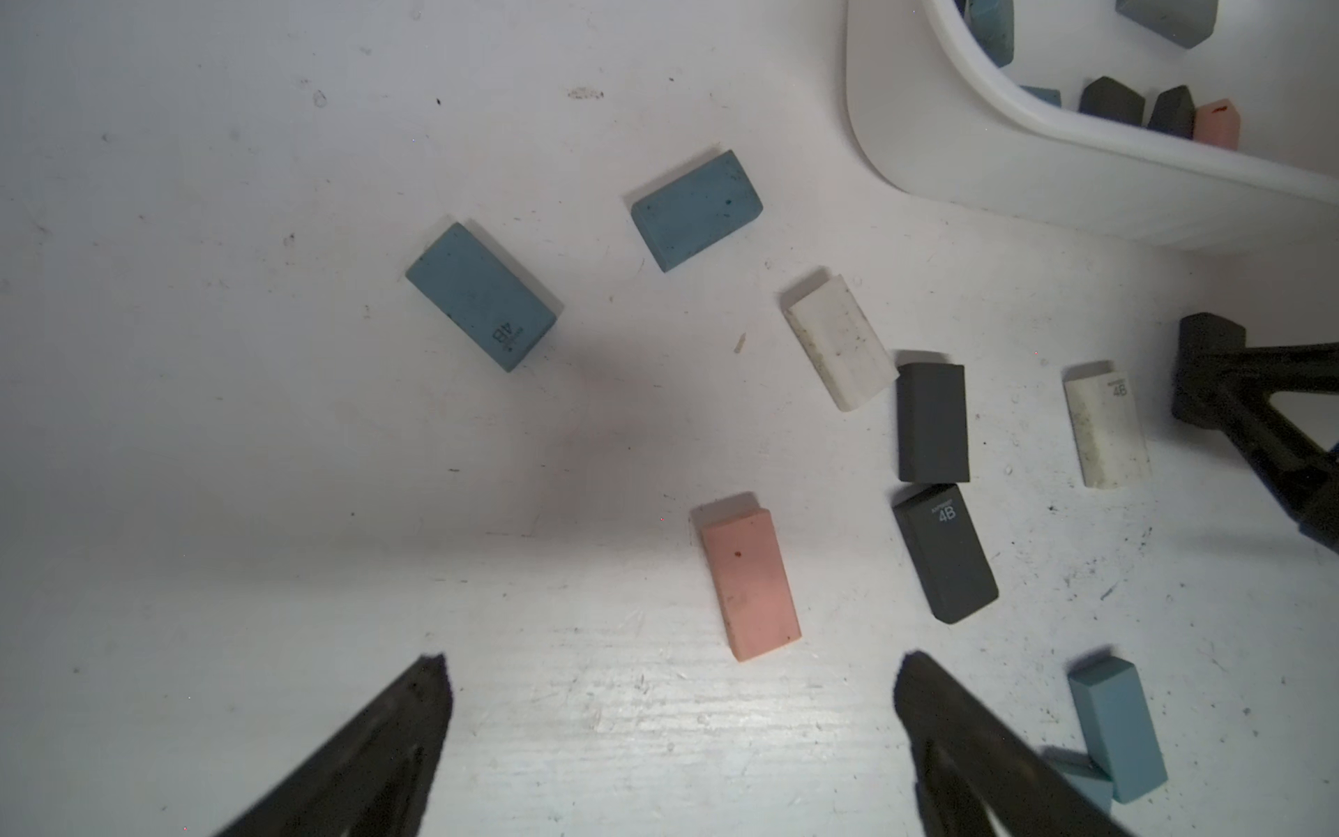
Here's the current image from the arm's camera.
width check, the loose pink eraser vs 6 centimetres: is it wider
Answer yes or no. No.
